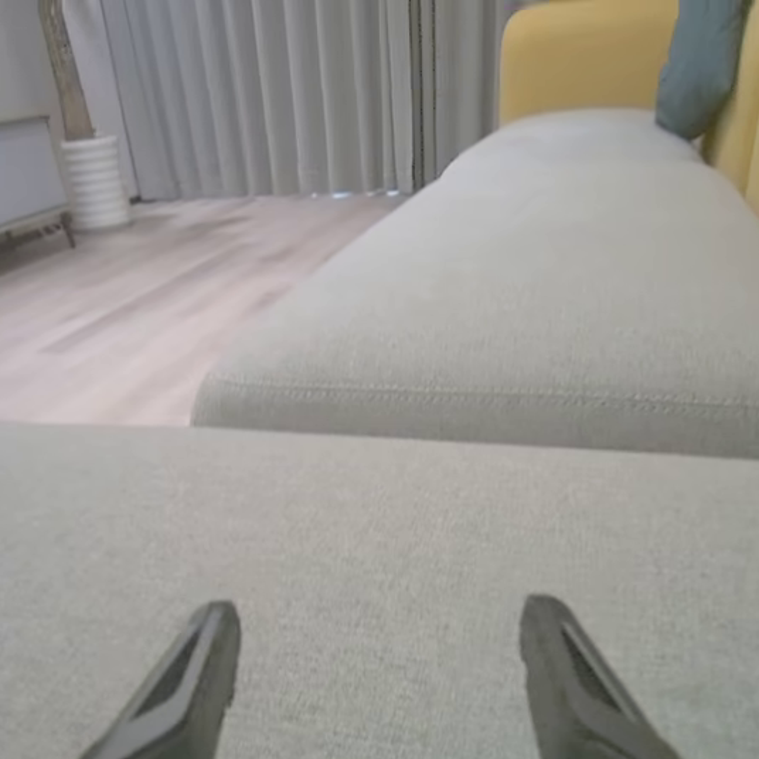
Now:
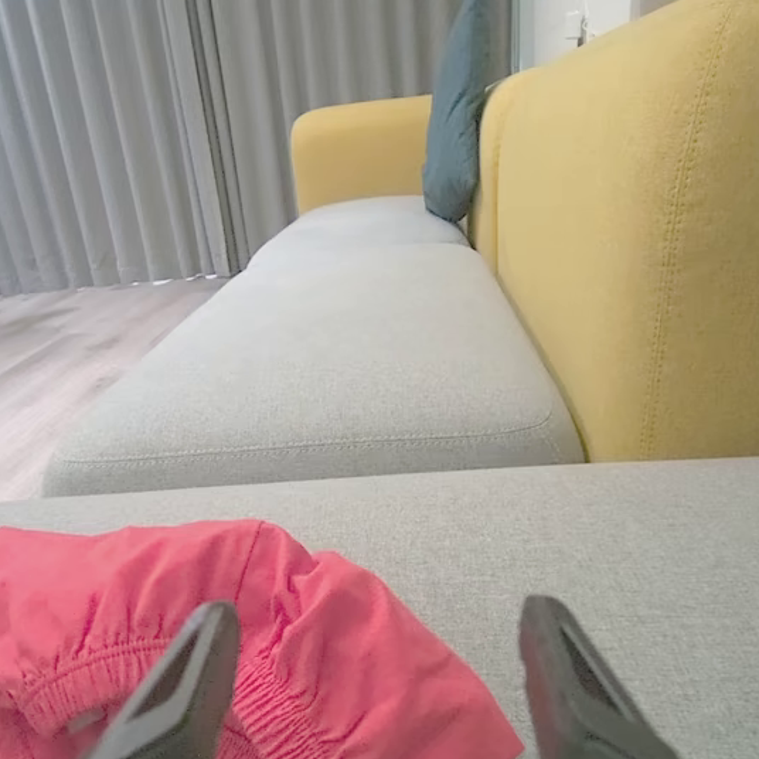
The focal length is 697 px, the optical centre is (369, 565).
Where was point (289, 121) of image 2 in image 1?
[502, 24]
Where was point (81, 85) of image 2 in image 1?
out of view
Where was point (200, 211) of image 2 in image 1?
[390, 120]
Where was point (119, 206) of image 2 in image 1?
[308, 110]
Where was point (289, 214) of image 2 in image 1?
[487, 127]
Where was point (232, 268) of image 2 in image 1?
[417, 184]
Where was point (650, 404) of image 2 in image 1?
out of view
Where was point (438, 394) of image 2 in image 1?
[706, 344]
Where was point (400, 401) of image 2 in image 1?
[652, 348]
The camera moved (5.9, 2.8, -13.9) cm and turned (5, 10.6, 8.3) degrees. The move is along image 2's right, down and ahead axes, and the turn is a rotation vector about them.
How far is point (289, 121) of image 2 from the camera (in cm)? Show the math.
Same point in image 1: (502, 24)
Lens distortion: too large to triangulate
Depth by eye ~ 338.9 cm
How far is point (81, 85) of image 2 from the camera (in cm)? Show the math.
Same point in image 1: out of view, so can't triangulate
Depth by eye ~ 331.2 cm
